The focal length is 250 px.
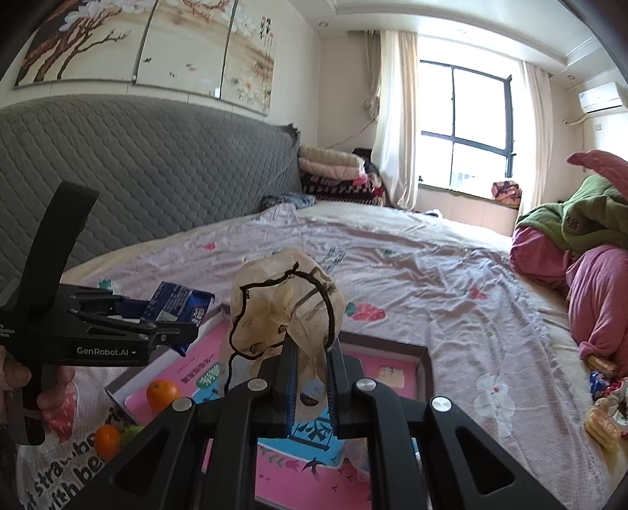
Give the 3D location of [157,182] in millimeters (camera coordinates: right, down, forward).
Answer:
(-567, -276, 742)

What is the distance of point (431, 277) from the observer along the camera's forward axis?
53.0 cm

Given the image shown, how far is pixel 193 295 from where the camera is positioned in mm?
193

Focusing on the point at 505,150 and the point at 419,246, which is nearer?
the point at 419,246

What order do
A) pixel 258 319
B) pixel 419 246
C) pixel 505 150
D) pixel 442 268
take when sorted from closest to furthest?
pixel 258 319 → pixel 442 268 → pixel 419 246 → pixel 505 150

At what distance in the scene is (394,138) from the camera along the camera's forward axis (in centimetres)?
230.5

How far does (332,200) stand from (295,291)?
1.841 metres

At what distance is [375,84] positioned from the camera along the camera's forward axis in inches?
87.61

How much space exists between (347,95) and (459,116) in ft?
5.325

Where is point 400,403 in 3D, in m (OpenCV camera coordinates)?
(0.029, 0.048, 0.066)

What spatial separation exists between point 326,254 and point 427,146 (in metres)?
3.095

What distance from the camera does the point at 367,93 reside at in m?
2.320

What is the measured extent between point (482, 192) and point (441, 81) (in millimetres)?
1750

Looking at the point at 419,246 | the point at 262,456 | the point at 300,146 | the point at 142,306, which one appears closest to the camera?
the point at 262,456

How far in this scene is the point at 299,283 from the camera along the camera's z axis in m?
0.119

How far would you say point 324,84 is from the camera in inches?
96.14

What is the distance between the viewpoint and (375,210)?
1.520 metres

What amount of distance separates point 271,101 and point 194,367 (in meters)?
2.027

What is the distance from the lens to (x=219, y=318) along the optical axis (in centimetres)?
34.6

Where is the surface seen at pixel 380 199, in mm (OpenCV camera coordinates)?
(583, -499, 2095)

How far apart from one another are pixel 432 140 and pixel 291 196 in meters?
2.524

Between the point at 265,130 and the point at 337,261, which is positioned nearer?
the point at 337,261

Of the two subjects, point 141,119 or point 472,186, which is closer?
point 141,119
